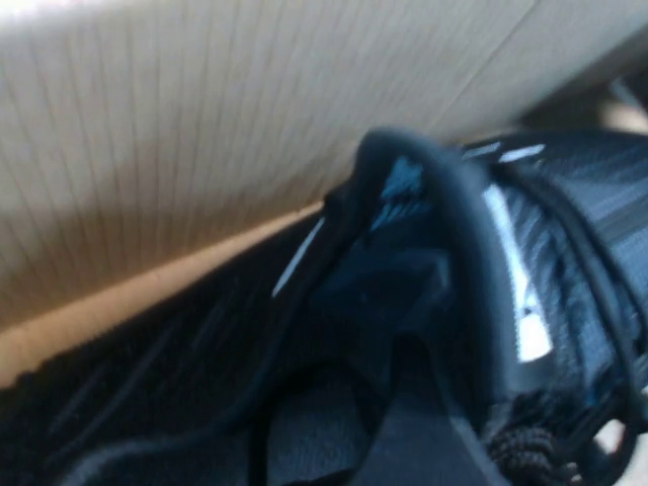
Distance of the point at (x=304, y=164) from the lens?
167mm

what's the real distance the point at (x=209, y=153) to the point at (x=146, y=78)
37mm

What's the distance from my viewpoint to the point at (x=25, y=304)?
164mm

How far does the point at (x=146, y=78) lie from the point of view of this shot?
95mm

depth from camera for the point at (x=156, y=275)
192mm

